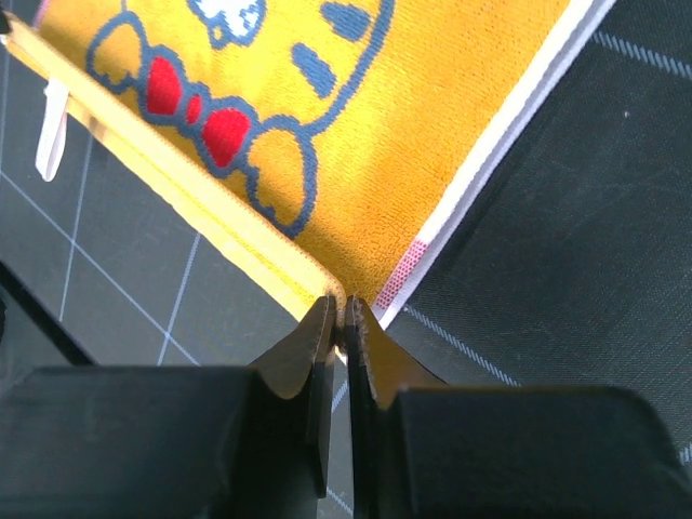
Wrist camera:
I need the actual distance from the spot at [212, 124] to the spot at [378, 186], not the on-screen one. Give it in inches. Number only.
3.4
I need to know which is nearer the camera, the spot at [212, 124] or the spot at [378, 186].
spot at [378, 186]
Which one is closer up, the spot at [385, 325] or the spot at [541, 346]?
spot at [541, 346]
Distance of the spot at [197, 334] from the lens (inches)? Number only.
9.5
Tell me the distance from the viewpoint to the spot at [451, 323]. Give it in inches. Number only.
6.5
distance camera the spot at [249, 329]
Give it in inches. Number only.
8.7
